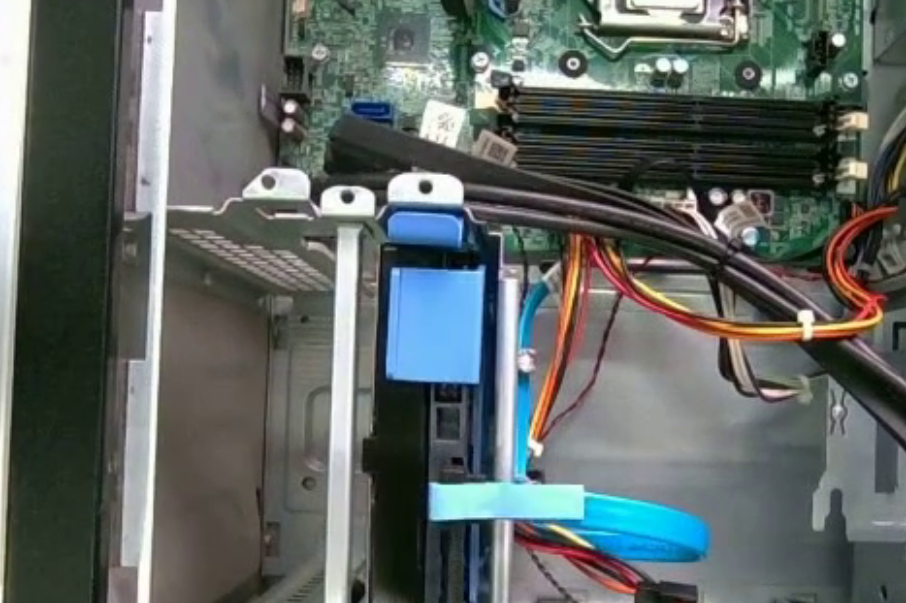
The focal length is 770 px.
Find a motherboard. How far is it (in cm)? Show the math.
Location: (668, 55)
Edges: (284, 84), (860, 84)
Span in pixels = 860 - 284 = 576 px
True span ≈ 24.1 cm
Distance from the camera = focal length · true span / span in pixels = 770 · 24.1 / 576 = 32.2 cm
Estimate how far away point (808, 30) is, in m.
0.327
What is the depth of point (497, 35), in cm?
32.0
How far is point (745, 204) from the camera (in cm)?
30.5
